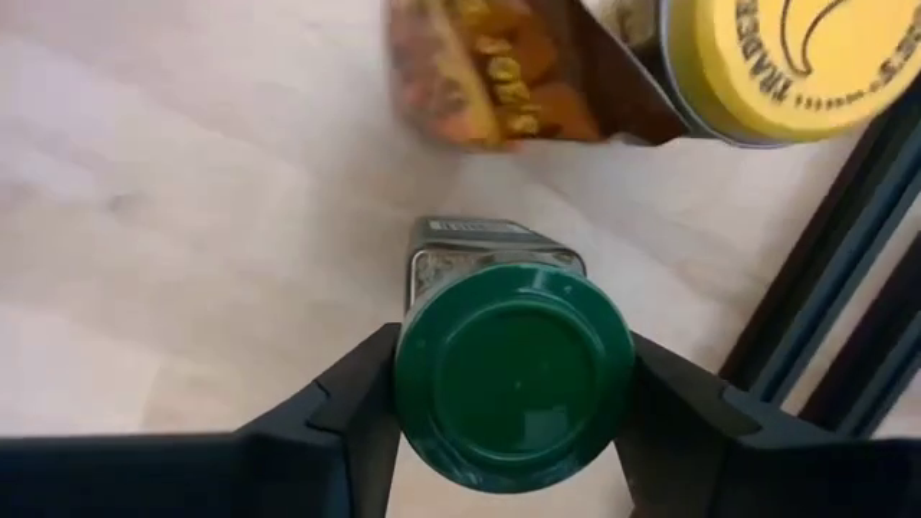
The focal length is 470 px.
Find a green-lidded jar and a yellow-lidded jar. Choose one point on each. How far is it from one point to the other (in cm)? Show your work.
Green-lidded jar: pixel (514, 370), depth ~ 8.1 cm
Yellow-lidded jar: pixel (785, 65), depth ~ 8.1 cm
Gap across the image ~ 7.2 cm
Depth gap = 8.1 - 8.1 = 0.0 cm
Total distance = sqrt(gap across the image**2 + depth gap**2) = sqrt(7.2**2 + 0.0**2) = 7.2 cm
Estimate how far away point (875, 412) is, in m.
0.219
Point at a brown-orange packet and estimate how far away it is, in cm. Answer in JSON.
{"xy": [482, 65], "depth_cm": 9.1}
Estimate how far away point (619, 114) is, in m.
0.081
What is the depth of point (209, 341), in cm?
19.1
